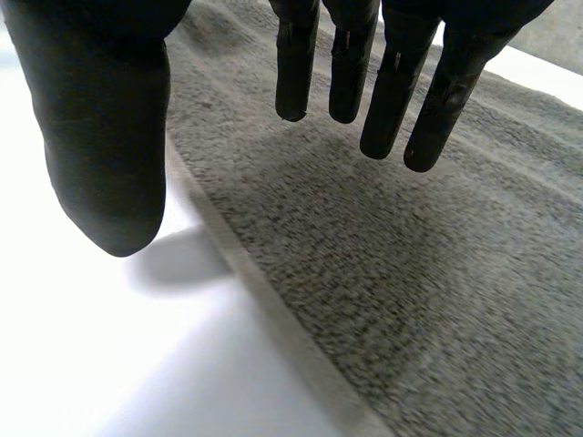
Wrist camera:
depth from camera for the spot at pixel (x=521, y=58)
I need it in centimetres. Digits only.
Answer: 57.1
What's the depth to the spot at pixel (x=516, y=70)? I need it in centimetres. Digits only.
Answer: 51.8
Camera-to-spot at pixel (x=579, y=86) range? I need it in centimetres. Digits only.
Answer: 51.8
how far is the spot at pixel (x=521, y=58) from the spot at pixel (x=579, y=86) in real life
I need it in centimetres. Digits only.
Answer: 9.7
